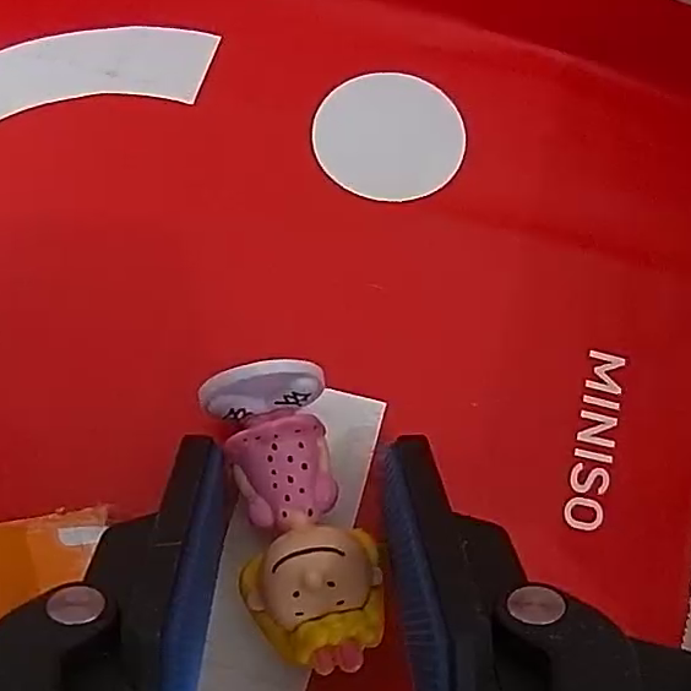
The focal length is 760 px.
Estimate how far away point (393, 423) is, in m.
0.14
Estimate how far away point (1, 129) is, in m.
0.16
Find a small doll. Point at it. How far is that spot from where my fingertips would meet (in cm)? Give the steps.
Where the fingertips would meet: pixel (296, 523), depth ≈ 12.9 cm
Small doll: pixel (314, 589), depth ≈ 10.3 cm
Ahead = object depth - fingertip depth = 10.3 - 12.9 = -2.6 cm
Right of the fingertips ≈ 0.2 cm
Down from the fingertips ≈ 0.3 cm
Straight-line distance = √(ahead² + right² + down²) = √((-2.6)² + 0.2² + 0.3²) = 2.6 cm
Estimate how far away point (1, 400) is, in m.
0.14
